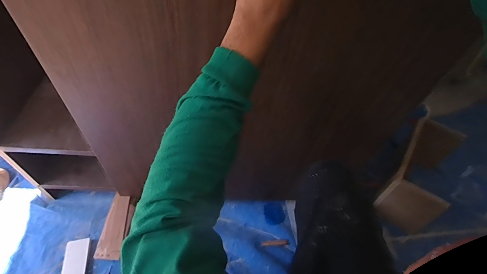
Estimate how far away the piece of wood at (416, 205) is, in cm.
91.5
